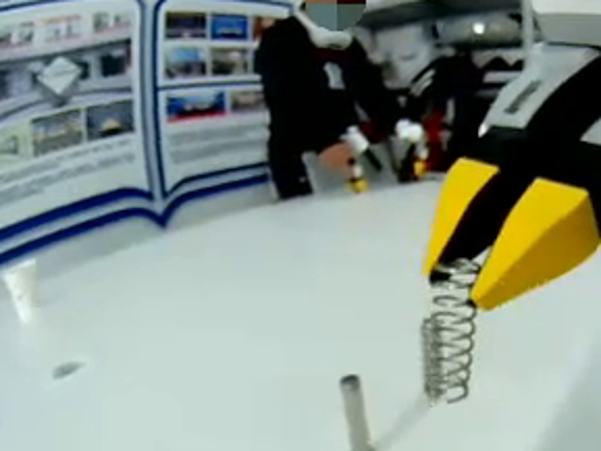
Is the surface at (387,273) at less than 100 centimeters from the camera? yes
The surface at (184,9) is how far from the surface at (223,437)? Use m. 2.447 meters
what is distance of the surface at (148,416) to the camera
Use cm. 32.6 centimeters
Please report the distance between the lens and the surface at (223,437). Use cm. 28.6 centimeters
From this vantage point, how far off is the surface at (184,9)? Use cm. 221.5 centimeters
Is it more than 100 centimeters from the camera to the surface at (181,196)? yes
